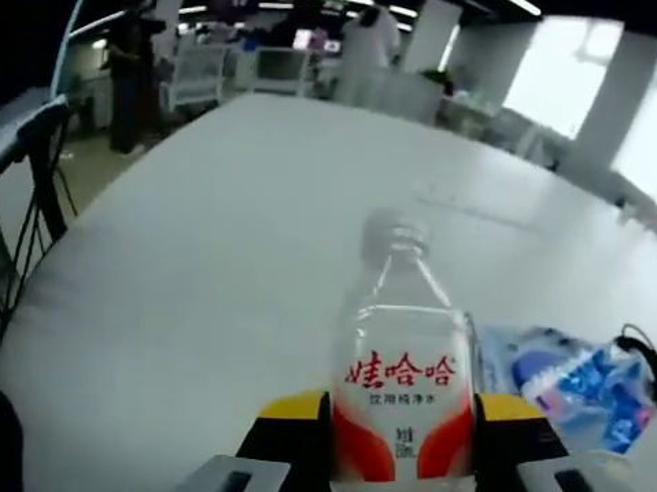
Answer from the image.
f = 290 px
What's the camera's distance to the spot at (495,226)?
~15.3 inches
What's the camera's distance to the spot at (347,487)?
~2.8 inches
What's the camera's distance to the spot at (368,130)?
~25.9 inches
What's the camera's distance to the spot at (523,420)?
~2.4 inches
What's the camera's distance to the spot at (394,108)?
~45.6 inches
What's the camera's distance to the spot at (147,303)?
~7.8 inches
